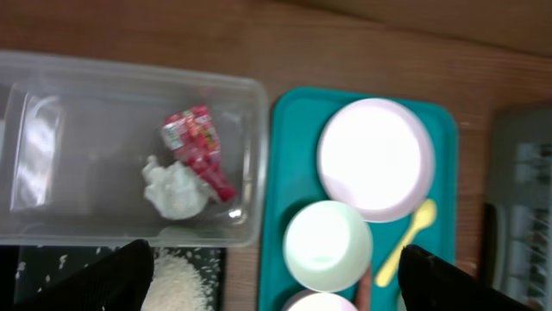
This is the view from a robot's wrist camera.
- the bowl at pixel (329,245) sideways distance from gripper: right 75 millimetres
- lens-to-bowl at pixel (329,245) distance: 404 millimetres
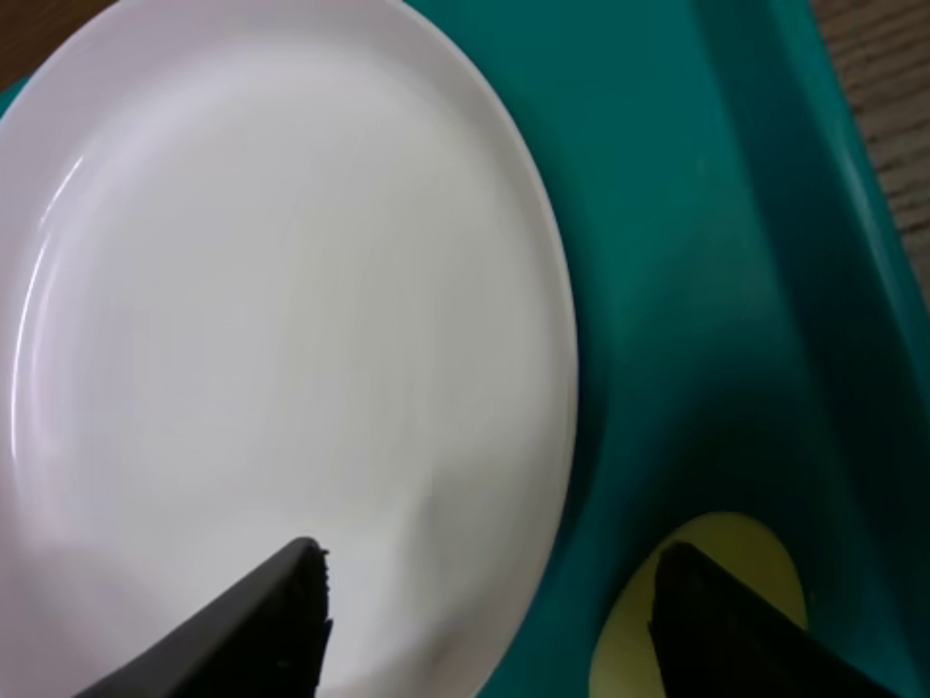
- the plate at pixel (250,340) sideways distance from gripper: left 58 millimetres
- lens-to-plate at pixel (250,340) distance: 153 millimetres
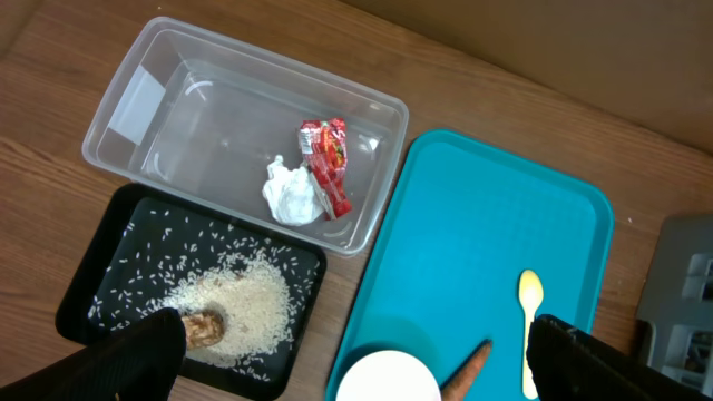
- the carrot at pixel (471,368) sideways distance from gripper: right 143 millimetres
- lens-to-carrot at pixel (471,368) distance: 453 millimetres
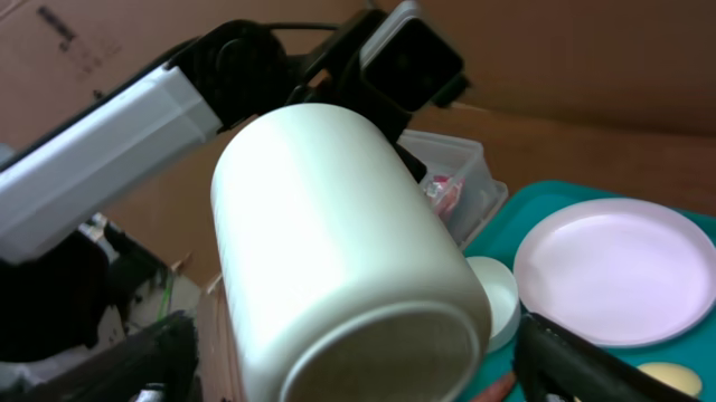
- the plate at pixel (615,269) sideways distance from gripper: right 285 millimetres
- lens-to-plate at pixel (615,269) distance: 394 millimetres
